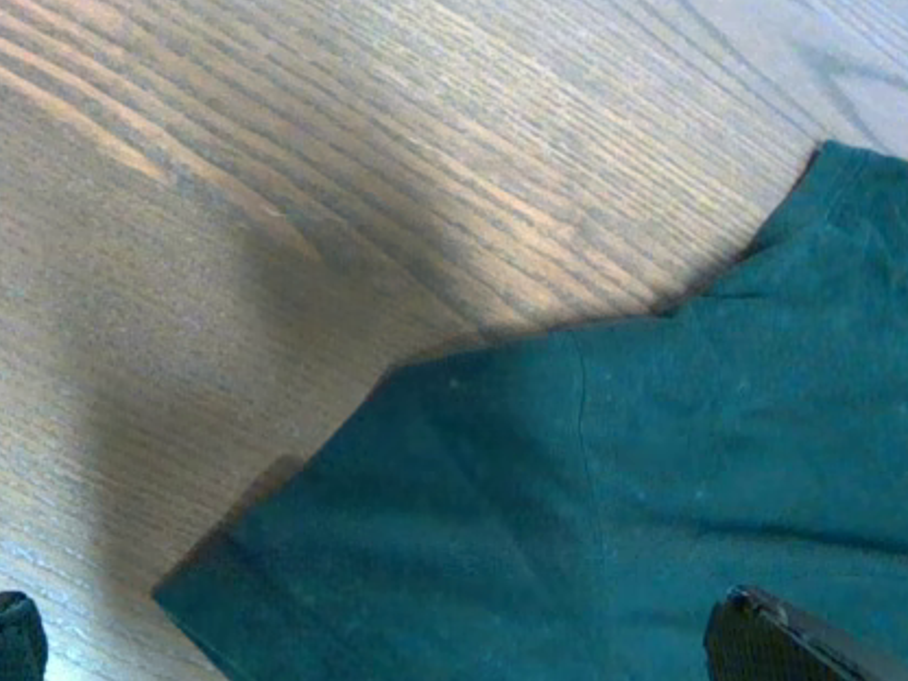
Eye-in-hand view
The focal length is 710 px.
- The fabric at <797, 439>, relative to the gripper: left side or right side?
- Right.
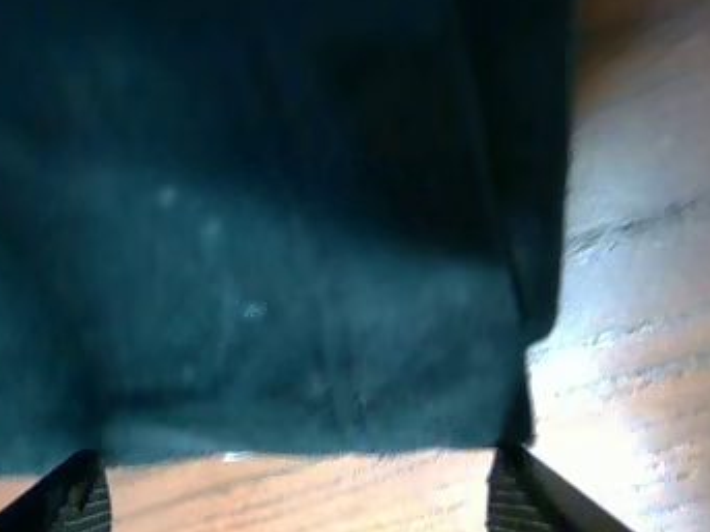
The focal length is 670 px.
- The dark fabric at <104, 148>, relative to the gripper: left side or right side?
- Left.
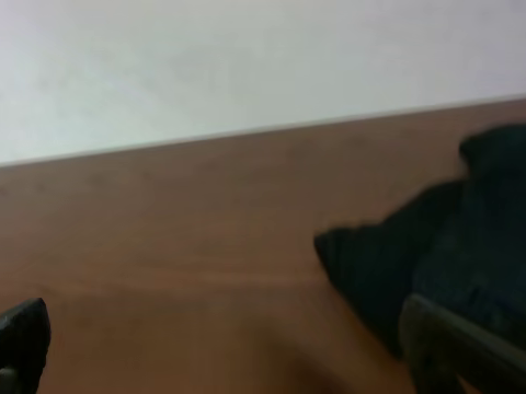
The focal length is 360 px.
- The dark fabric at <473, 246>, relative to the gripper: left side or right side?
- Right.
